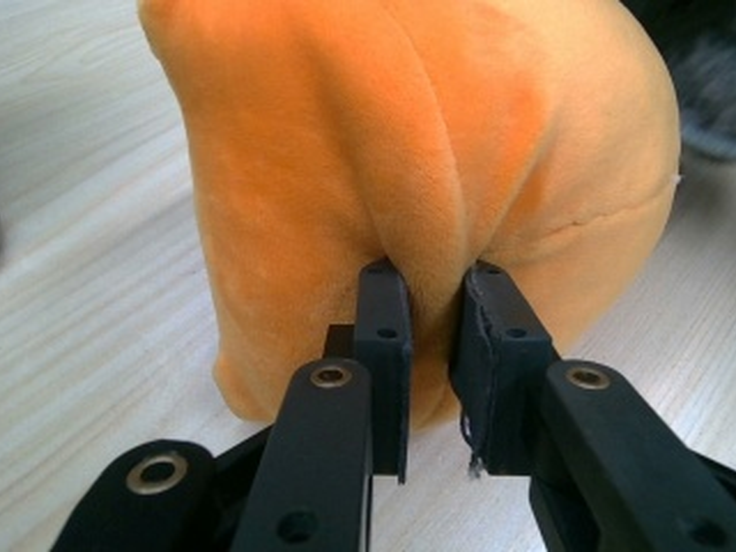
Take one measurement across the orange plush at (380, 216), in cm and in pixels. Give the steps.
True size ≈ 9.7 cm
Opposite edges: (198, 216), (665, 216)
Apparent size = 665 - 198 = 467 px
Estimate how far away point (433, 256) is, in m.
0.085
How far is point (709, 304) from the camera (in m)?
0.195
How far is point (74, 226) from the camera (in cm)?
18.5
